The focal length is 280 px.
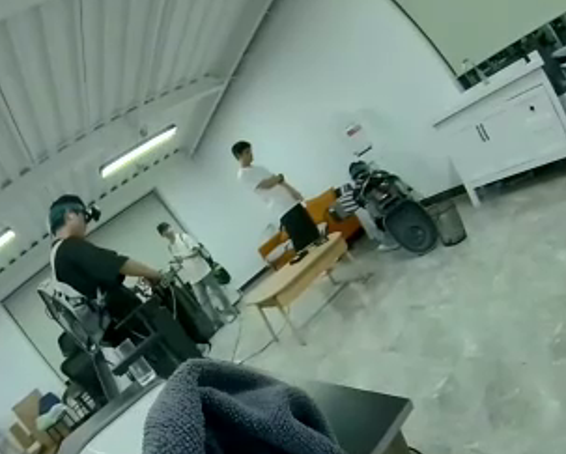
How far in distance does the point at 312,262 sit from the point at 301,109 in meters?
2.326

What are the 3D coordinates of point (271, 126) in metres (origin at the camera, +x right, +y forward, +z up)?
(-0.111, 4.144, 1.404)

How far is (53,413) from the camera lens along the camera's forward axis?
2343 mm

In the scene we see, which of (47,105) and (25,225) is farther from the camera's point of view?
(25,225)

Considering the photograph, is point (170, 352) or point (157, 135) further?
point (157, 135)

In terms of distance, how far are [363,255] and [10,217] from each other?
4.110 meters

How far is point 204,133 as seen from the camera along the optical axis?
5007mm

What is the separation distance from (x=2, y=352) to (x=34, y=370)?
2.024 ft

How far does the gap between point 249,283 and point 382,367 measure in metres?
3.623

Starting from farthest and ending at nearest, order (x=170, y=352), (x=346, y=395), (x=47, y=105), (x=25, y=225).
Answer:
(x=25, y=225), (x=47, y=105), (x=170, y=352), (x=346, y=395)

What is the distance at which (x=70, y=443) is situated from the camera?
0.452 m

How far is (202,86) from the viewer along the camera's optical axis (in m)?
3.804

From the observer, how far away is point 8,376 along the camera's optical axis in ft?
8.049

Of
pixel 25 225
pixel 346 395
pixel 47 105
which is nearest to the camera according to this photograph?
pixel 346 395

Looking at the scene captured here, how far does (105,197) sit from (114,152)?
3.335 ft

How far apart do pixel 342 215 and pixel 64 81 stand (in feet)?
10.137

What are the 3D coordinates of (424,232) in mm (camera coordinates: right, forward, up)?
(1123, 2341, -1)

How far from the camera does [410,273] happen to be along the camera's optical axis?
7.142 feet

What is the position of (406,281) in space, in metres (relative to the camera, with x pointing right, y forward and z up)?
(0.906, 2.108, -0.348)

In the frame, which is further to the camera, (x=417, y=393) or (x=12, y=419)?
(x=12, y=419)

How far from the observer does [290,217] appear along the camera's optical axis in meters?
2.877

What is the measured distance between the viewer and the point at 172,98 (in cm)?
350.3

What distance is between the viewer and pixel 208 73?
3.856m
